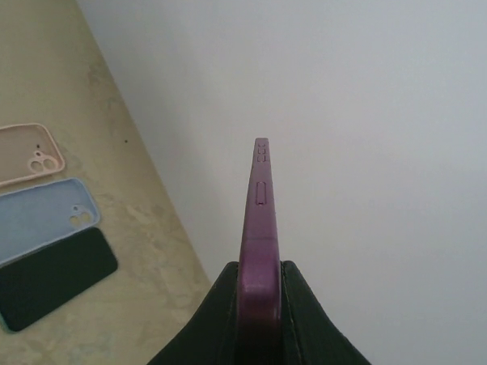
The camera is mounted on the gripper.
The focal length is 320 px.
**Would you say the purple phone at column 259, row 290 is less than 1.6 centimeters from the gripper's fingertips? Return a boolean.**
false

